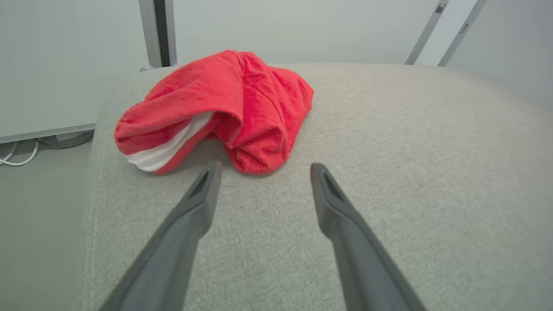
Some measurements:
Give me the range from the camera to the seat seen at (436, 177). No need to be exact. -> about 24 cm
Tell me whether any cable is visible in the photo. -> Yes, at the left edge
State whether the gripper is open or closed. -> Open
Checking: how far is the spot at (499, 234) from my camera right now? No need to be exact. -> about 21 cm
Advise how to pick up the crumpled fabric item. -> Pinch a raised fold of the soft fabric between the fingers and lift it gently.
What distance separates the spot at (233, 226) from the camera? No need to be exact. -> about 17 cm
